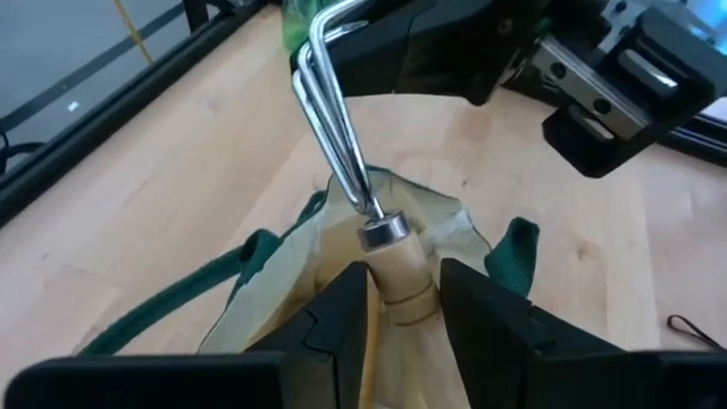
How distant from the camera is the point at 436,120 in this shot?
1.459ft

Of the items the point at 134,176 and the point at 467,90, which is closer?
the point at 467,90

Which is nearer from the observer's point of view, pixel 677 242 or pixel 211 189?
pixel 211 189

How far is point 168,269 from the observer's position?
0.29m

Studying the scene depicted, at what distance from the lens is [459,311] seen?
0.09m

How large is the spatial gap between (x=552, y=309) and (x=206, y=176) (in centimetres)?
33.8

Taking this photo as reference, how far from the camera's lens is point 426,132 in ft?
1.41

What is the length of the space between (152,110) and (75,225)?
0.14 m

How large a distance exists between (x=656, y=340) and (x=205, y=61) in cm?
54.7

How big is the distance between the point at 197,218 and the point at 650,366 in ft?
1.10

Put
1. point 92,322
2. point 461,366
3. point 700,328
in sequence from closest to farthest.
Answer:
1. point 461,366
2. point 92,322
3. point 700,328

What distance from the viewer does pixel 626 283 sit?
35.1 cm

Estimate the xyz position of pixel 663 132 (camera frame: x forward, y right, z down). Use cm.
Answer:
(12.1, 9.9, -2.5)

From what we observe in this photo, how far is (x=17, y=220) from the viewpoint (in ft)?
0.96

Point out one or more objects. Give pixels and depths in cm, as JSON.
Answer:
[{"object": "hand fork", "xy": [340, 148], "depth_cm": 11.2}]

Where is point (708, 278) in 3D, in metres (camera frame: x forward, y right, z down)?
(0.369, 0.346, 0.072)

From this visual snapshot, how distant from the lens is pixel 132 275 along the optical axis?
284 mm

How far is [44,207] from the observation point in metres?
0.30
